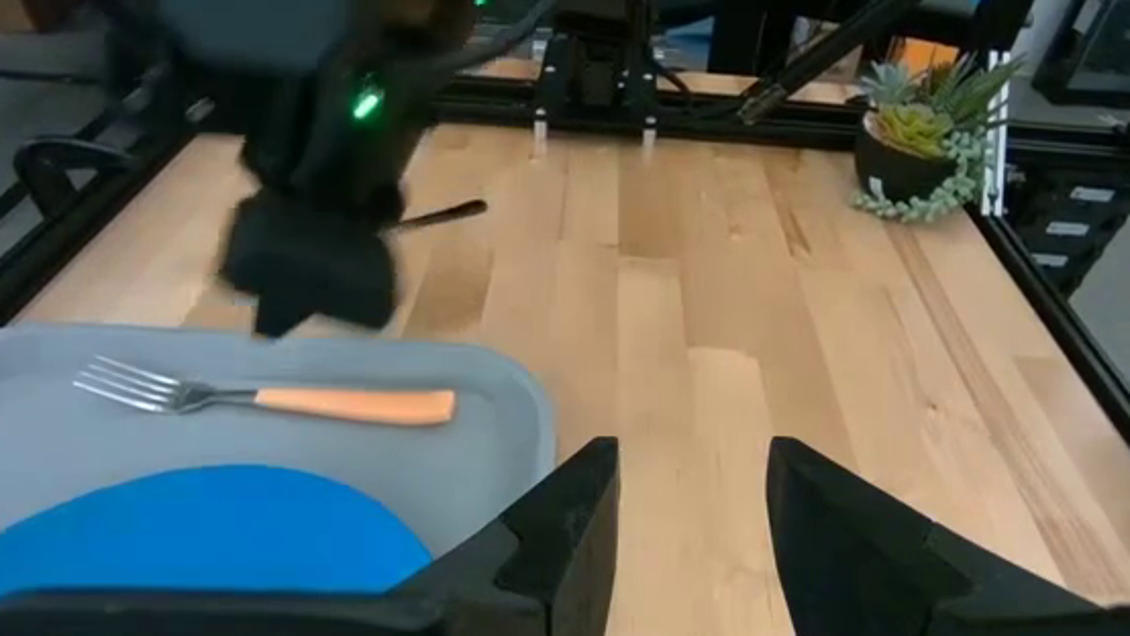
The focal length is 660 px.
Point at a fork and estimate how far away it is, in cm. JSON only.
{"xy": [158, 394], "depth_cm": 38.3}
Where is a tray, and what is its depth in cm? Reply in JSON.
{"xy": [66, 445], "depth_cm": 35.3}
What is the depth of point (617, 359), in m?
0.444
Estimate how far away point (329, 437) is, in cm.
37.4
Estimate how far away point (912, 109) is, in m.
0.592
